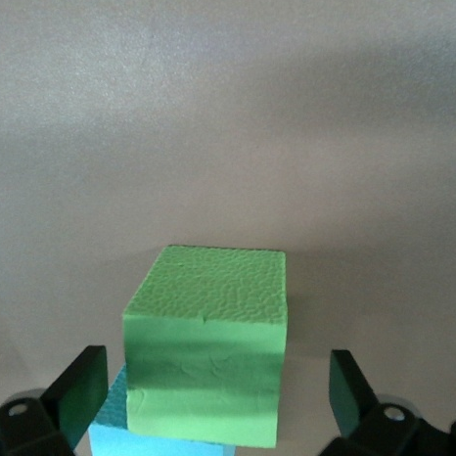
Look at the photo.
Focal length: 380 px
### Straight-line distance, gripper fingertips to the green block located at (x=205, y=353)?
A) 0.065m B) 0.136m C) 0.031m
C

